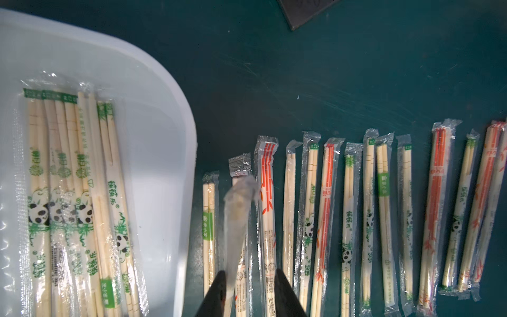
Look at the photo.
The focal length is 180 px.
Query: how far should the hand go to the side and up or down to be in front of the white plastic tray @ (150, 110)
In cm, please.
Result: left: 8.8 centimeters, up: 5.9 centimeters
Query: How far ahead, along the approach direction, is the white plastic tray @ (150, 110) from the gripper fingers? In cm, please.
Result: 9.8 centimeters
